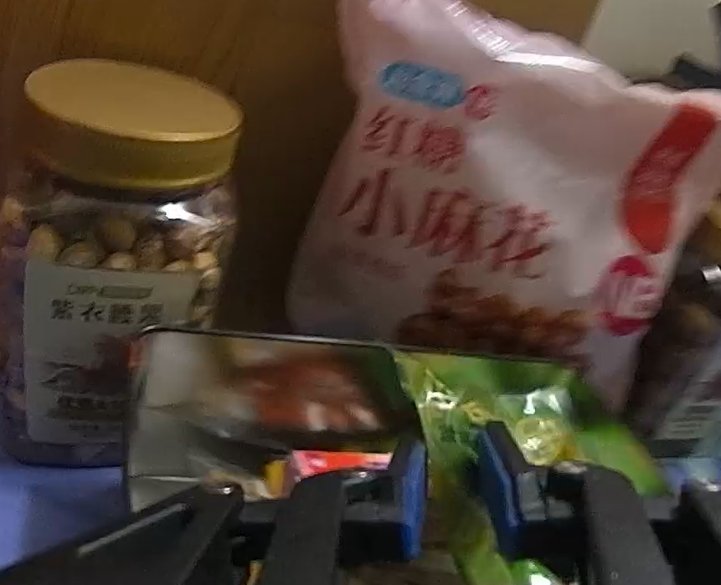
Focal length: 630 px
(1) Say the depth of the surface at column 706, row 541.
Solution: Roughly 75 mm.
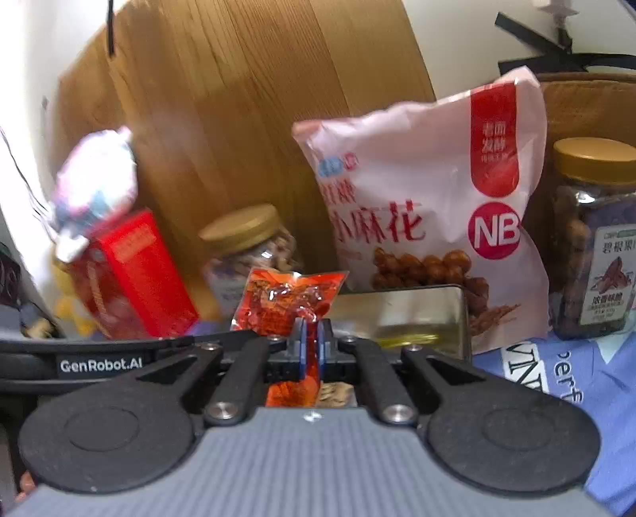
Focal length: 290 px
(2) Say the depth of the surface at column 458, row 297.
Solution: Roughly 198 mm.
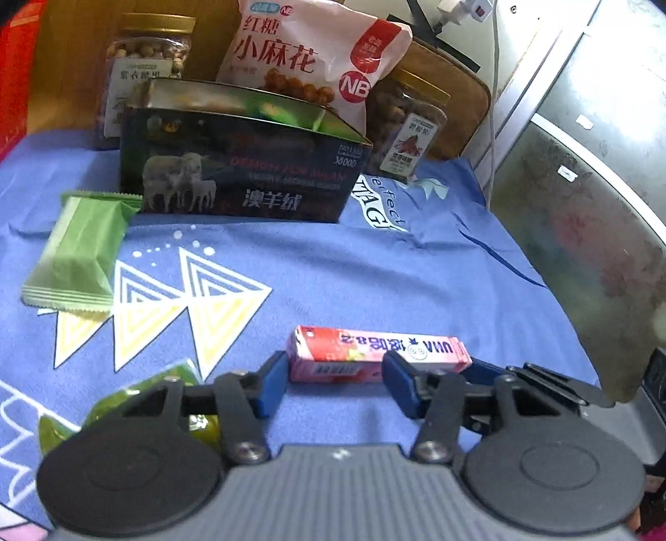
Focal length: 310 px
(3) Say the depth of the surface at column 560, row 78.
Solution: Roughly 404 mm.
